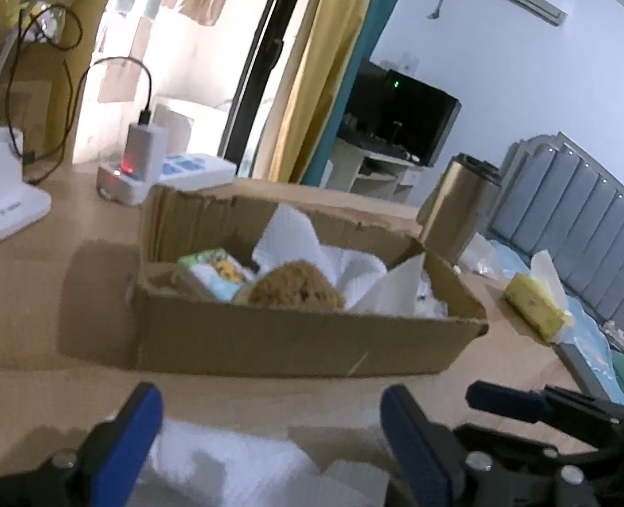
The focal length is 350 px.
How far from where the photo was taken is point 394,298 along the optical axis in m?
0.20

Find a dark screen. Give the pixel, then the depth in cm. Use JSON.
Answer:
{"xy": [402, 112], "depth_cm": 184.5}

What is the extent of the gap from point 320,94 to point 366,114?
870 mm

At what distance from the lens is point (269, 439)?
0.18 m

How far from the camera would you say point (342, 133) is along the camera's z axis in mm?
1457

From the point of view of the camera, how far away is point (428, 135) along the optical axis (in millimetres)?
1815

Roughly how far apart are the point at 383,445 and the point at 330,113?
108.5 centimetres

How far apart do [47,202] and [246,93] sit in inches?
42.78

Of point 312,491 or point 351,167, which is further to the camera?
point 351,167

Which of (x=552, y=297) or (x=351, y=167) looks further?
(x=351, y=167)

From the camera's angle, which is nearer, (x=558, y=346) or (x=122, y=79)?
(x=558, y=346)

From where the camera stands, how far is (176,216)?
0.832 feet

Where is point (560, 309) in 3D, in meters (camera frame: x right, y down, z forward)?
(0.373, 0.068, 0.422)

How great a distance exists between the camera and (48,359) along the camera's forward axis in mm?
155

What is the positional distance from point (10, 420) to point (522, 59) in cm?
257.4

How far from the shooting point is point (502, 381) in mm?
317

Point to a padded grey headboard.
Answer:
(580, 215)

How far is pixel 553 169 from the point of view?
1804 mm

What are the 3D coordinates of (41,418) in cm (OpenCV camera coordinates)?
(-13.6, 8.1, 12.4)
